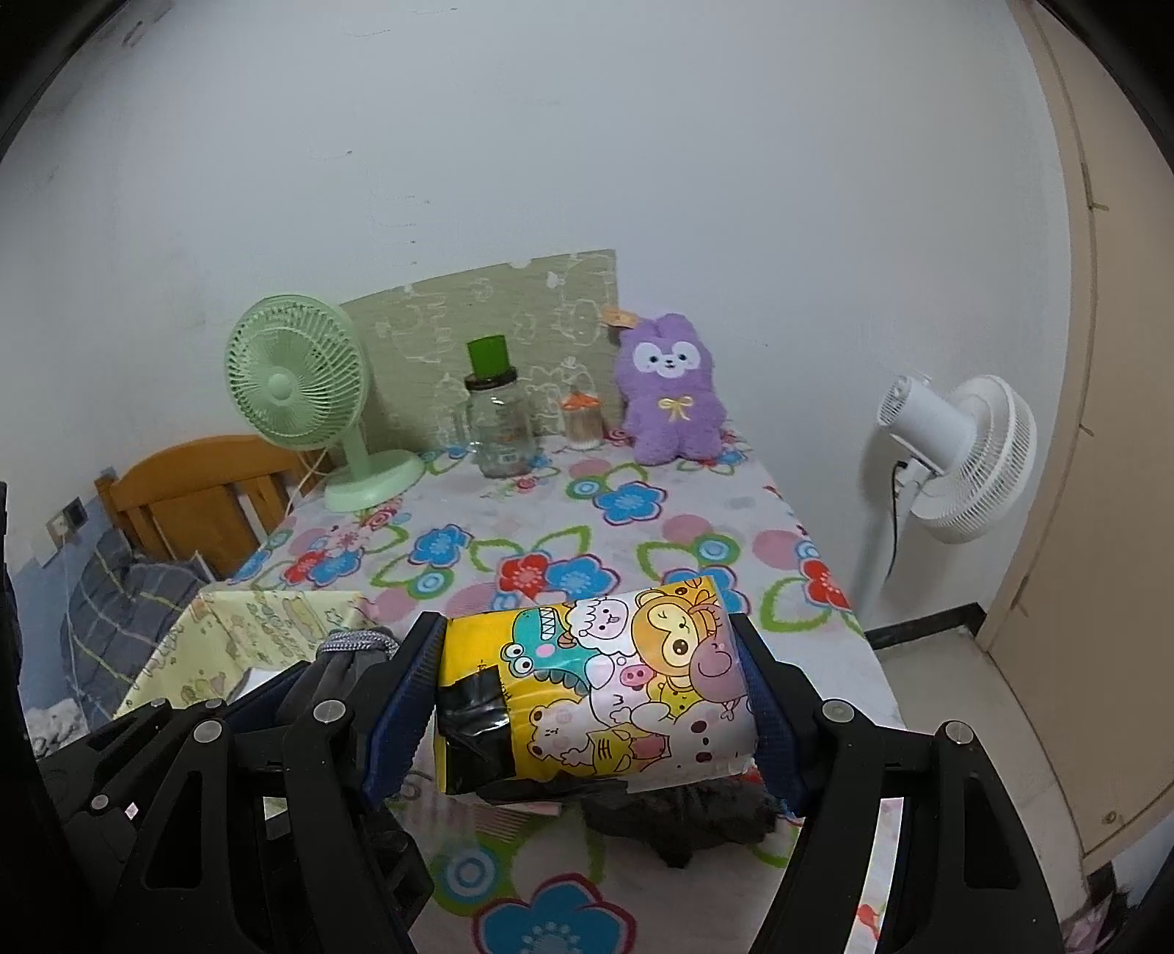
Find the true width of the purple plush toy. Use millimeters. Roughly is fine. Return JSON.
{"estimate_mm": 121}

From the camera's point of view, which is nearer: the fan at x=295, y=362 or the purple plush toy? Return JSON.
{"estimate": "fan"}

